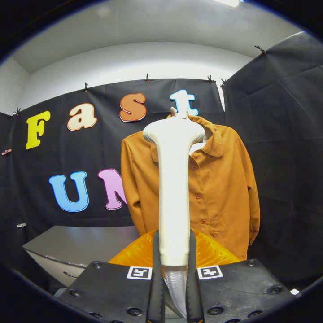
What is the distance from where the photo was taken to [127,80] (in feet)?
3.34

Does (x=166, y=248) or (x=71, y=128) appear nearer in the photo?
(x=166, y=248)

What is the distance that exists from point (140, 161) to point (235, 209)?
36.0cm

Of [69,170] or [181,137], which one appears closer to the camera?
[181,137]

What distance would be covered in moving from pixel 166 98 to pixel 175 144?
1053mm

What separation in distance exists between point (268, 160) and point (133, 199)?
2.649 feet

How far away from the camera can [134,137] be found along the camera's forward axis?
0.47 metres

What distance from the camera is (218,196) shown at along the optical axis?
16.63 inches

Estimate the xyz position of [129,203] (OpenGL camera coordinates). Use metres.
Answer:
(-0.096, -0.142, -0.416)

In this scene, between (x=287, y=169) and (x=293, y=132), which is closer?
(x=293, y=132)

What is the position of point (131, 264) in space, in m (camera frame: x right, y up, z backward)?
(-0.022, -0.076, -0.072)

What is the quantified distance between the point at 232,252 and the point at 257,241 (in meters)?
0.62

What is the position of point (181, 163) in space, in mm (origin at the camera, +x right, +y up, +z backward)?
(19, -2, -143)

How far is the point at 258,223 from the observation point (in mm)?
444

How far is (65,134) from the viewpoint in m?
0.91

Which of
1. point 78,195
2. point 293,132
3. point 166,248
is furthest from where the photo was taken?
point 78,195

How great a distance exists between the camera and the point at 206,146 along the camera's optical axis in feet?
1.43

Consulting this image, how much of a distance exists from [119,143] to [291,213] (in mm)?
1183

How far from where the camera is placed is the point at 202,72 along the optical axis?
114.2 cm

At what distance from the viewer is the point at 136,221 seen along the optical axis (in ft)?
1.35

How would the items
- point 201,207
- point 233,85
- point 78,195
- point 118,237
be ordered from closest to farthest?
point 201,207 → point 118,237 → point 78,195 → point 233,85

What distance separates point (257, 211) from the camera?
17.05 inches

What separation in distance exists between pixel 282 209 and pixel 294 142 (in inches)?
17.50
